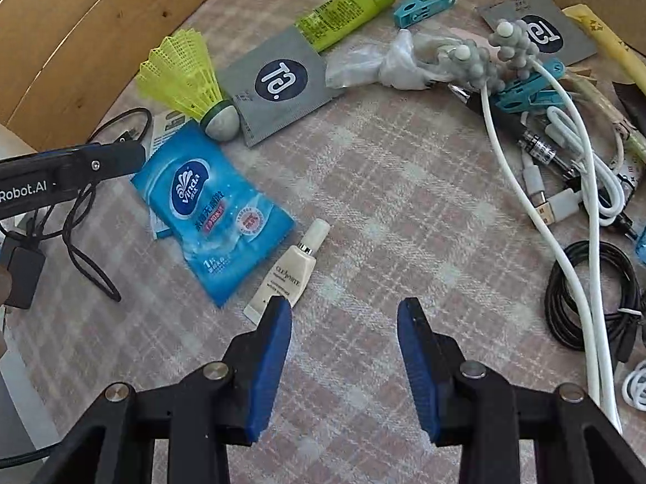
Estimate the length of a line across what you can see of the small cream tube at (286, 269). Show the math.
True size ≈ 2.0 cm
Opposite edges: (275, 262), (307, 283)
Size in pixels = √((307 - 275)² + (283 - 262)²) = 38 px
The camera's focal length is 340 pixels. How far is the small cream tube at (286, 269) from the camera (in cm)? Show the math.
Distance = focal length · true size / size in pixels = 340 · 2.0 / 38 = 17.9 cm
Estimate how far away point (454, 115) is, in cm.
18.1
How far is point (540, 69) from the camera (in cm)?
14.5
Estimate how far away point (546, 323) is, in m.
0.137
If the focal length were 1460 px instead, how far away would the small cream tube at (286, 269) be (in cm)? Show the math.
Distance = focal length · true size / size in pixels = 1460 · 2.0 / 38 = 76.8 cm
